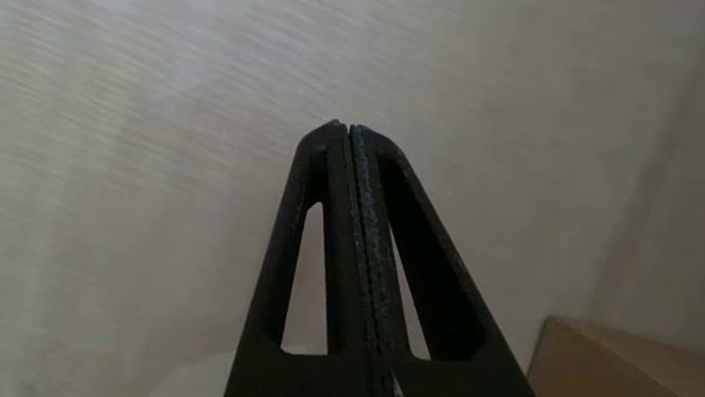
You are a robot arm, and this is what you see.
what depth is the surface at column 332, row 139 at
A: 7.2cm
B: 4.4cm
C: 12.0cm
C
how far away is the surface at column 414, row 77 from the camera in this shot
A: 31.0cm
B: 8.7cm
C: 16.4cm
C
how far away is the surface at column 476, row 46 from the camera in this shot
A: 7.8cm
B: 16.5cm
B
